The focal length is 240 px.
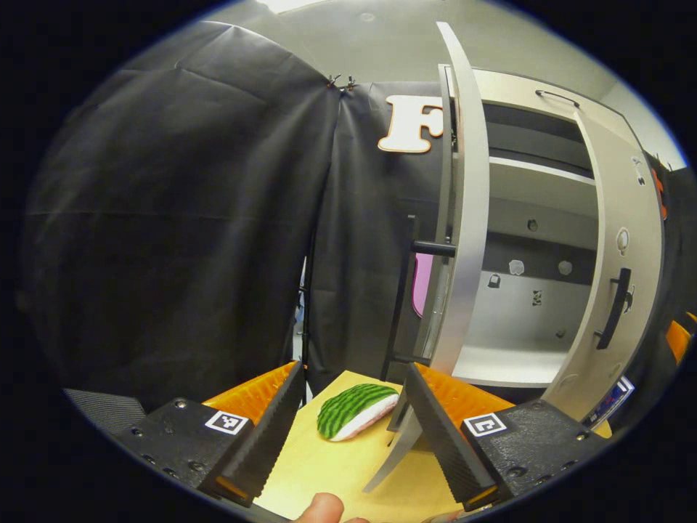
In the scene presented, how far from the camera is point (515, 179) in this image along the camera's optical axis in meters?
0.38

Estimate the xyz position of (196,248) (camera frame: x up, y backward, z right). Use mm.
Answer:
(33, -434, -337)

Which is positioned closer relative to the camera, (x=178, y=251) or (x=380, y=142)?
(x=178, y=251)

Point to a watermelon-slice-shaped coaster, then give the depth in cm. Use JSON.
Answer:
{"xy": [356, 410], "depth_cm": 47.4}

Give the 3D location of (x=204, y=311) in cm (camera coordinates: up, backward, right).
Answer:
(-13.2, -46.1, -34.2)

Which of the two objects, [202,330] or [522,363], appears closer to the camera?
[522,363]

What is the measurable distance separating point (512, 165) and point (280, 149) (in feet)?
1.97

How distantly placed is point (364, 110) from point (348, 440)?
1274 millimetres

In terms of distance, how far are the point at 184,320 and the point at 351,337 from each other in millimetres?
560

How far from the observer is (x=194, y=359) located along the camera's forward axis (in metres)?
0.42

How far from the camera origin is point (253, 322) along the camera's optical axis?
2.020ft

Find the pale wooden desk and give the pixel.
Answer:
(340, 472)

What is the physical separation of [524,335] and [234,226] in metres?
0.87

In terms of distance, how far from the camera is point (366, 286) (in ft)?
2.50

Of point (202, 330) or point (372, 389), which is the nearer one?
point (202, 330)

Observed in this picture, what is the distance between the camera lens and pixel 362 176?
765mm

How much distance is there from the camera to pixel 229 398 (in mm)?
82

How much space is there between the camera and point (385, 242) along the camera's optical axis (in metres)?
0.73

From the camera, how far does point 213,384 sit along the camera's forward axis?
461mm
